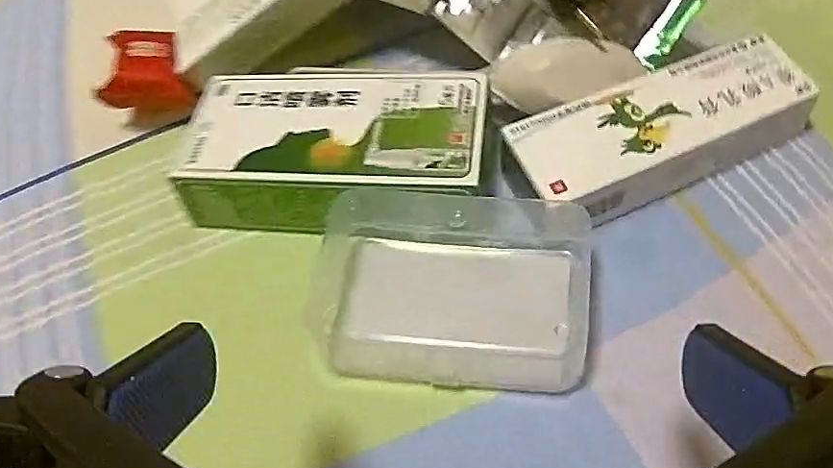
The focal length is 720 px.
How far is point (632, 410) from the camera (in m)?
0.211
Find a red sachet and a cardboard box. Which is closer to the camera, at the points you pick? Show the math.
Red sachet: at (146, 80), depth ≈ 29.0 cm
Cardboard box: at (616, 149), depth ≈ 24.7 cm
Comparison: 24.7 < 29.0
Answer: cardboard box
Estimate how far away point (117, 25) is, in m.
0.356
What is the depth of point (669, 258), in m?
0.246
